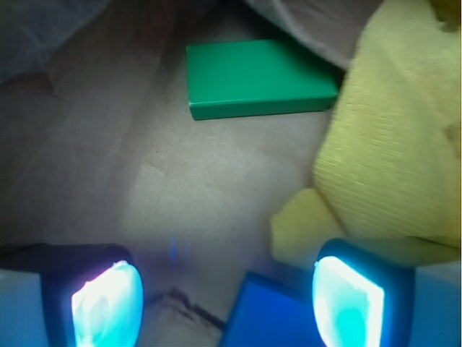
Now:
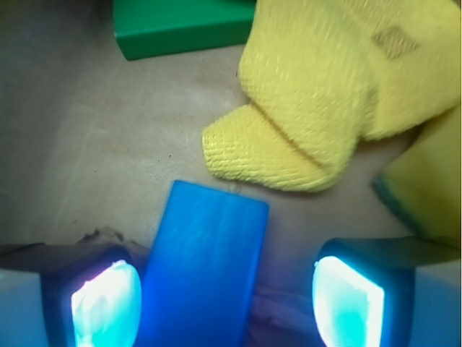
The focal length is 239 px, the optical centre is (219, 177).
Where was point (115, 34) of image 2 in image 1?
[190, 103]
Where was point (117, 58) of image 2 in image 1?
[184, 116]
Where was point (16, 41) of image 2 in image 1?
[89, 105]
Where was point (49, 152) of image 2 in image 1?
[120, 213]
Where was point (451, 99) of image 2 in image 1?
out of view
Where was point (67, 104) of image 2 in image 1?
[137, 165]
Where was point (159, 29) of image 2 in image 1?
[233, 100]
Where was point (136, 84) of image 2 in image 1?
[202, 147]
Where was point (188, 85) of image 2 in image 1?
[253, 155]
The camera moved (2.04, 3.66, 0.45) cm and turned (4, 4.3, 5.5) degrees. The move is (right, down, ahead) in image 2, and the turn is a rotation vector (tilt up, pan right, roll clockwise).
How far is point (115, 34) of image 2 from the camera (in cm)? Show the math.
Same point in image 1: (190, 103)
Lens distortion: too large to triangulate
Estimated depth ≈ 9.5 cm
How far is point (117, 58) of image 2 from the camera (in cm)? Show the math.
Same point in image 1: (184, 116)
Lens distortion: small
Without the rotation = (184, 116) rotated by (-4, -4.3, -5.5) degrees = (161, 137)
Disparity in y = 137 − 58 = 79 px
Pixels from centre = 137 − 177 = -40 px
Depth = (focal length × move down − pixels from centre × move ahead) / disparity = (239 × 3.66 − (-40) × 0.45) / 79 = (874.74 − (-18)) / 79 = 892.74 / 79 = 11.3 cm
